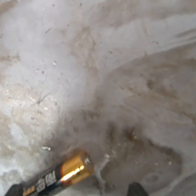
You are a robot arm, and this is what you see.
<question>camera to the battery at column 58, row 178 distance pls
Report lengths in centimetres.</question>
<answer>Around 10.7 cm.</answer>
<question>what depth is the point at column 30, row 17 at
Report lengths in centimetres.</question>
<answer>The depth is 9.4 cm.</answer>
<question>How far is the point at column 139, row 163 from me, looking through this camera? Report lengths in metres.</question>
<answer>I'd estimate 0.107 m.</answer>
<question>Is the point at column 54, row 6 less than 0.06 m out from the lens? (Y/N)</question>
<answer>N.</answer>
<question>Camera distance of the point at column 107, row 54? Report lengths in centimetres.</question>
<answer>Close to 9.4 cm.</answer>
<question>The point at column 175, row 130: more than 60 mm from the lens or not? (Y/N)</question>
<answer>Y.</answer>
